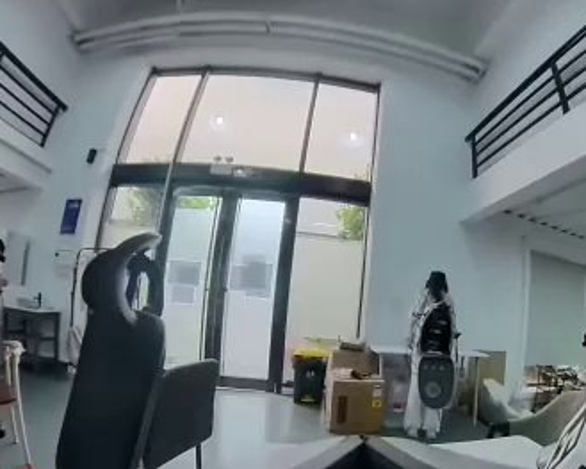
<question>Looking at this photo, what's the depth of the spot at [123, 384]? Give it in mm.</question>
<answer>336 millimeters</answer>
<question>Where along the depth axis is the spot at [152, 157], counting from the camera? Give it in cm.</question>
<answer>383.3 centimeters</answer>
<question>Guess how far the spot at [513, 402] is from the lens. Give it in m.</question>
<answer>2.302 meters</answer>
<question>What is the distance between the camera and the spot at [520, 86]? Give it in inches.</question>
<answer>92.2 inches</answer>
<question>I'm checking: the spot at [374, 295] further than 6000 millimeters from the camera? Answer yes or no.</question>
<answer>no</answer>
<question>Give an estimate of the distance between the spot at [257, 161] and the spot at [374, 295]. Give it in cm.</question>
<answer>232.3 centimeters</answer>
